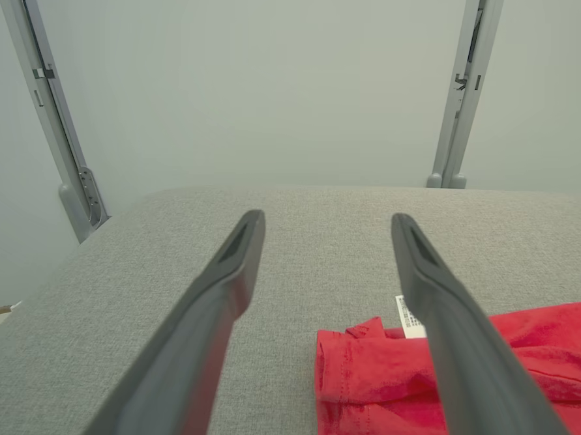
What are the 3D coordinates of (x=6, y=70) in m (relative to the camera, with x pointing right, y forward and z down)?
(-0.546, 0.622, -0.284)

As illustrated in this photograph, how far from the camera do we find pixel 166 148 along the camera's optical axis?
879 millimetres

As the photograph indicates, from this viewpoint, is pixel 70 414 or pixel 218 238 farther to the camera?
pixel 218 238

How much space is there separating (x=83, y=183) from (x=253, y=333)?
871 mm

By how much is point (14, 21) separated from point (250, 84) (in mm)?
489

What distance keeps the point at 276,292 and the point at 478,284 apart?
0.199 meters

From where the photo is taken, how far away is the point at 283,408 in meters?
0.224

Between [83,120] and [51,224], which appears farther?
[83,120]

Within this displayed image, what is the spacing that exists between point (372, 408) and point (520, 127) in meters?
0.866

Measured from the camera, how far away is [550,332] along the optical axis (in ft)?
0.779

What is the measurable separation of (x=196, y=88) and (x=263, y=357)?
0.715 m

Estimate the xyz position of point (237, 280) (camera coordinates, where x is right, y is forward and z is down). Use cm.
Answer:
(-1.3, 8.1, 1.6)

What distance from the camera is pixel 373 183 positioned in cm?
88.7

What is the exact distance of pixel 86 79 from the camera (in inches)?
31.24

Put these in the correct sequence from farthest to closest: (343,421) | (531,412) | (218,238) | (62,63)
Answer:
1. (62,63)
2. (218,238)
3. (343,421)
4. (531,412)

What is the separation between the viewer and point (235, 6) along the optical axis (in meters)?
0.688

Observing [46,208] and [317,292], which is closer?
[317,292]

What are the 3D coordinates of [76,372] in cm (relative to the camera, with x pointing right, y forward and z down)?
(-16.5, 25.7, 12.0)

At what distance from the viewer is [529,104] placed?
2.403 ft

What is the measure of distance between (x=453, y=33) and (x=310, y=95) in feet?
1.172

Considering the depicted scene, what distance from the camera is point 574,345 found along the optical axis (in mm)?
221

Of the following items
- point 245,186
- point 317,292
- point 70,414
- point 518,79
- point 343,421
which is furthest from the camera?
point 518,79

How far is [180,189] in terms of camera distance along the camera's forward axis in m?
0.533
